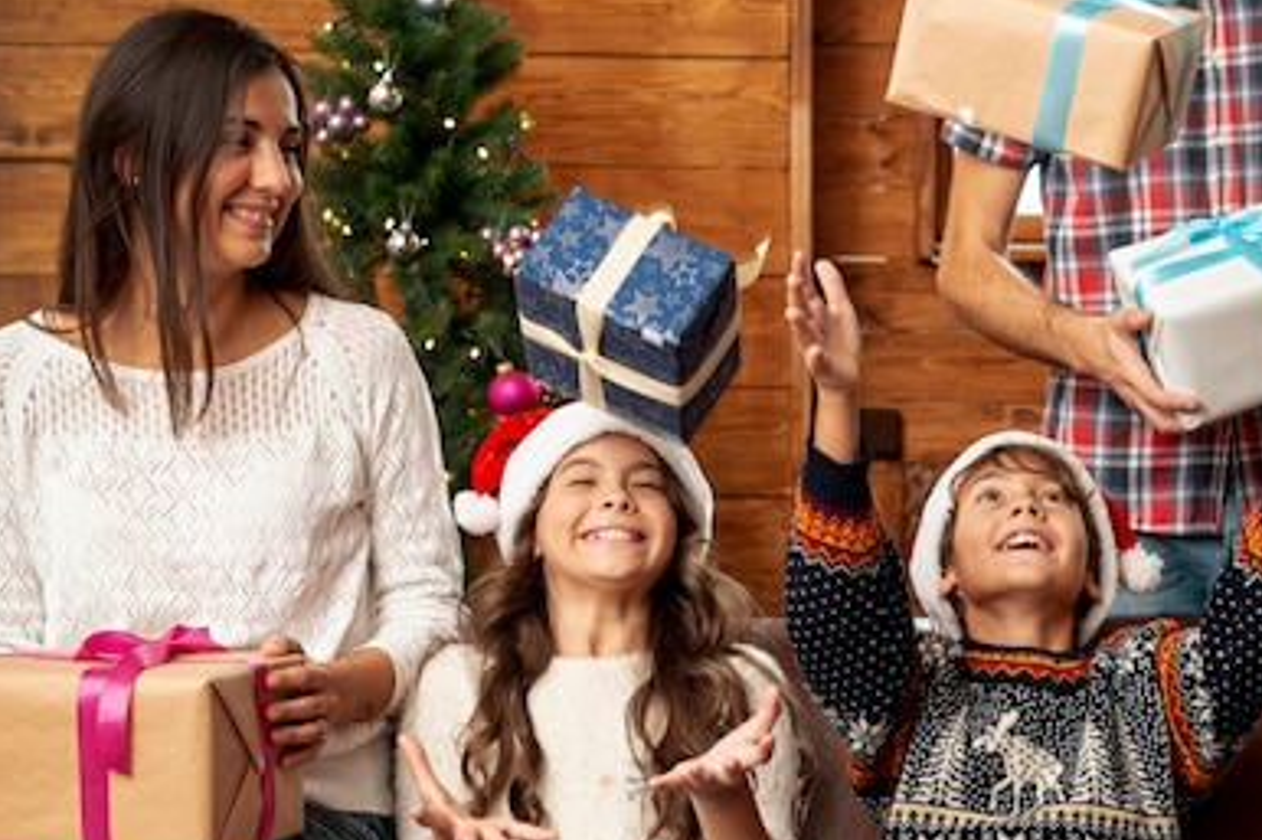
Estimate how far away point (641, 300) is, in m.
2.18
